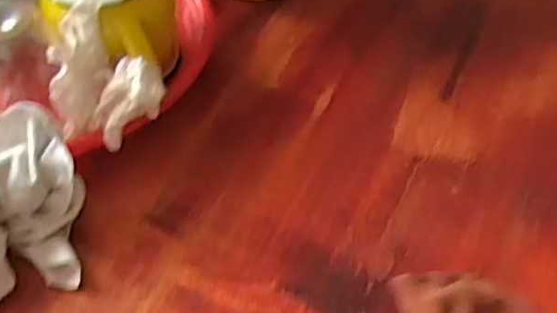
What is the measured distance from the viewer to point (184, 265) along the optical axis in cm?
40.1

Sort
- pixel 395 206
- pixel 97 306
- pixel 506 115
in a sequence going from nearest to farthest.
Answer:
pixel 97 306
pixel 395 206
pixel 506 115

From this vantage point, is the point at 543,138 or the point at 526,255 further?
the point at 543,138

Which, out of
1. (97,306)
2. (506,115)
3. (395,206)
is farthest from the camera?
(506,115)

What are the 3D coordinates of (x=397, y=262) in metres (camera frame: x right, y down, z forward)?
(0.075, 0.067, 0.398)

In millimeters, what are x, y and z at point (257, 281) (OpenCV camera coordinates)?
(-13, 77, 393)

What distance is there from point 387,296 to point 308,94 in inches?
7.04

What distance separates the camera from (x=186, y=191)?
431mm

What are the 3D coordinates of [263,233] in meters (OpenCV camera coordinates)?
(-0.010, 0.050, 0.415)

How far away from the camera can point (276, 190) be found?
43.6cm

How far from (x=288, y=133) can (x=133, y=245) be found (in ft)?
0.459

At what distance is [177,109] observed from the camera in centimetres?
47.7

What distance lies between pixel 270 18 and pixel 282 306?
0.263 meters

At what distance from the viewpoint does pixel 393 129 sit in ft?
1.553

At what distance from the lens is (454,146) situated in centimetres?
45.9

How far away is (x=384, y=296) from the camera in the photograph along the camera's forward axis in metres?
0.383

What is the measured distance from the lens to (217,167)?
1.463 feet

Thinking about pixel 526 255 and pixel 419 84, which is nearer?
pixel 526 255

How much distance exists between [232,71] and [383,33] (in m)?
0.137

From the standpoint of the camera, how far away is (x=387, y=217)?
16.59 inches

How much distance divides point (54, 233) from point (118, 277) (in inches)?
1.88

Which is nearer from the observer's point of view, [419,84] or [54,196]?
[54,196]

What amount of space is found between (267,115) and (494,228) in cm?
18.4
